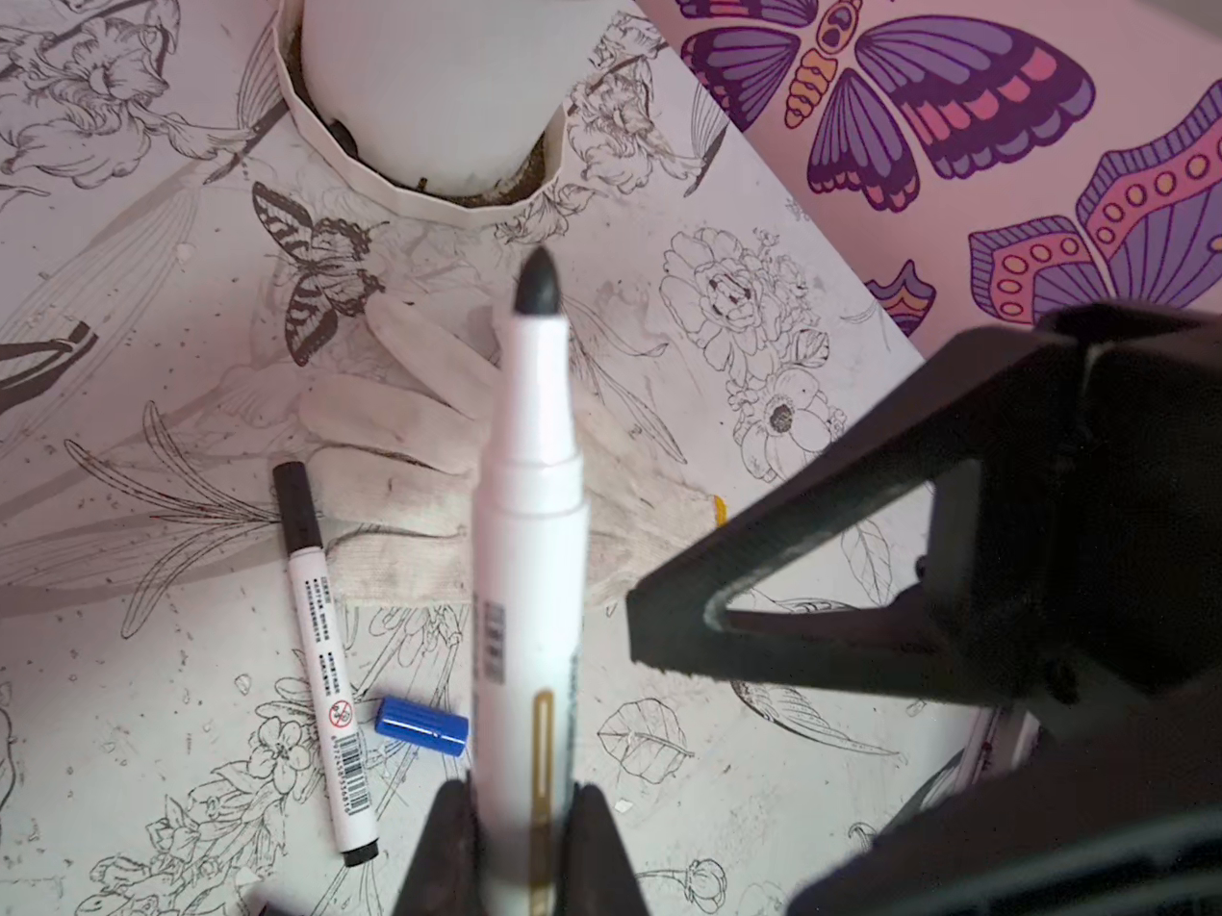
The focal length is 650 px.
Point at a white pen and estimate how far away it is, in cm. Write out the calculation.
Pixel: (530, 520)
Endpoints: (478, 643), (577, 648)
Apparent span = sqrt((577 - 478)^2 + (648 - 643)^2) = 99 px
Physical span ≈ 1.1 cm
Depth = focal length * physical span / apparent span = 650 * 1.1 / 99 = 7.2 cm
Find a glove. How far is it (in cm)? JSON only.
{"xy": [395, 463], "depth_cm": 28.2}
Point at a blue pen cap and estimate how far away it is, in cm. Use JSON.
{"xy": [415, 724], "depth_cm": 24.4}
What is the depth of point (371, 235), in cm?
32.4
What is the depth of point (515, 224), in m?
0.367
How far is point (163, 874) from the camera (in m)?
0.207
